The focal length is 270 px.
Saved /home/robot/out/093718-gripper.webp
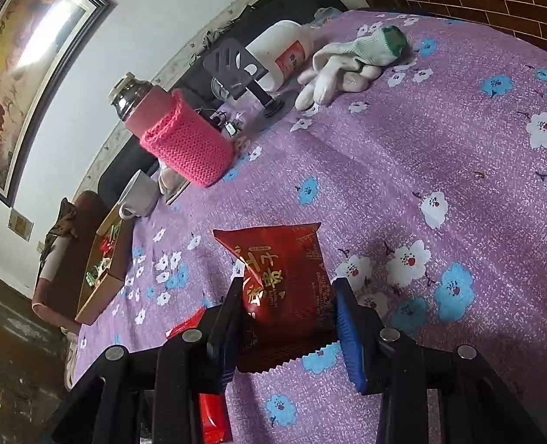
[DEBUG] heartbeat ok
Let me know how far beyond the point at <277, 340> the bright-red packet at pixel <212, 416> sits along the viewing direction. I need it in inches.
1.8 inches
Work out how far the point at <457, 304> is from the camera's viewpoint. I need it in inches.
3.9 inches
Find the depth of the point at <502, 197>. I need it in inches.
3.9 inches
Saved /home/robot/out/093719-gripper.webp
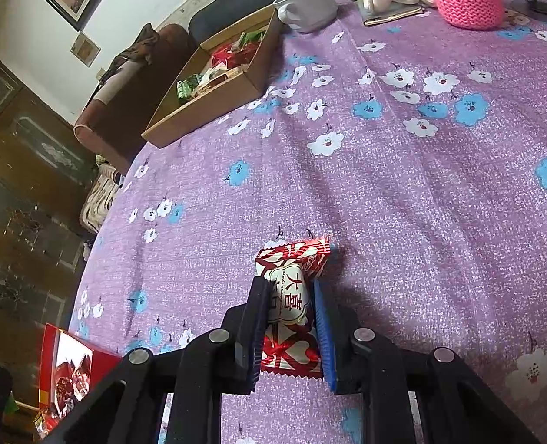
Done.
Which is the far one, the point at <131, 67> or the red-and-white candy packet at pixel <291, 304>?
The point at <131, 67>
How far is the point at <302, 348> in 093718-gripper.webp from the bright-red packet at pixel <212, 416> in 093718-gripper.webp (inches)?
4.1 inches
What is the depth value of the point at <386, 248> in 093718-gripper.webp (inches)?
5.6 inches
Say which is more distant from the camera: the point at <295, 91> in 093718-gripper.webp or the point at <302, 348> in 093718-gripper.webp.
The point at <295, 91> in 093718-gripper.webp
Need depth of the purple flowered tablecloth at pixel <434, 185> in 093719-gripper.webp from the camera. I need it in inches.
4.8 inches
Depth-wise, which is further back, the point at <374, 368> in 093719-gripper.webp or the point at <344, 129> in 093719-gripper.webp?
The point at <344, 129> in 093719-gripper.webp
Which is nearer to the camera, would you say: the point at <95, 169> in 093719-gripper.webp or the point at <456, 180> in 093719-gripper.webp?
The point at <456, 180> in 093719-gripper.webp
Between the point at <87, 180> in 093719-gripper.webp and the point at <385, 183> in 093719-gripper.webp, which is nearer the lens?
The point at <385, 183> in 093719-gripper.webp
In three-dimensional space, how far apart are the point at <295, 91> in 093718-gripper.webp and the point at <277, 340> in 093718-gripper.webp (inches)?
13.1 inches
